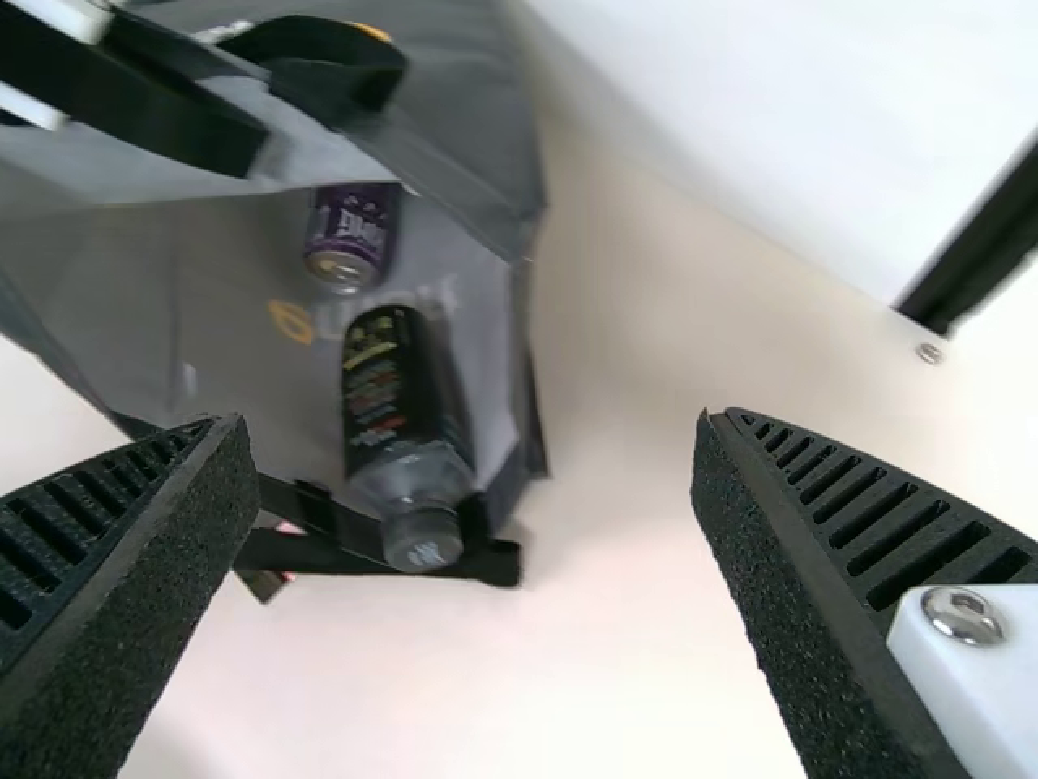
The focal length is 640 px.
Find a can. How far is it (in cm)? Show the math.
Location: (351, 232)
Endpoints: (305, 239), (396, 239)
Size in the image = 396 - 305 = 91 px
Physical size ~ 6.4 cm
Distance from the camera = focal length * physical size / size in the image = 640 * 6.4 / 91 = 45.0 cm
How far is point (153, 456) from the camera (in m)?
0.098
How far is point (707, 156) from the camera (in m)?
0.477
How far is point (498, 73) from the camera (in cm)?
31.0
